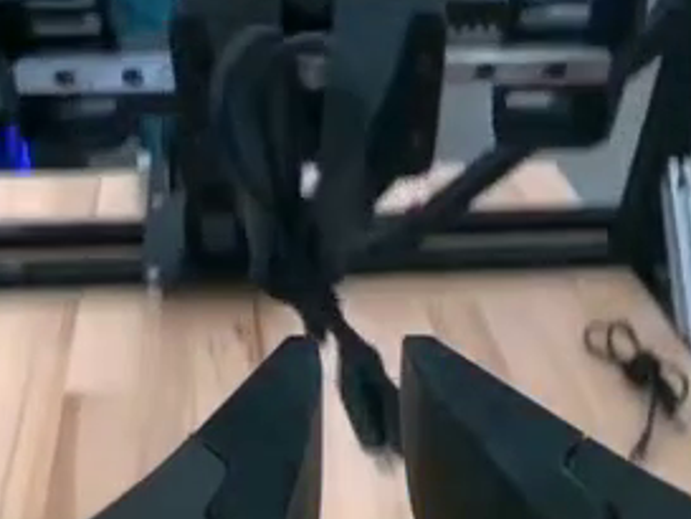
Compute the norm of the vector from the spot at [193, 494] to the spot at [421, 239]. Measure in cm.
63.3 cm

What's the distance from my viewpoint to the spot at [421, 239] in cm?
69.1 cm

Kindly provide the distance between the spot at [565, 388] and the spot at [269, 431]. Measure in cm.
56.4 cm

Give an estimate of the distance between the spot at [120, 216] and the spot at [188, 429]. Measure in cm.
25.7 cm

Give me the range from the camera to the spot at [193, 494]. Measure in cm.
6.4 cm

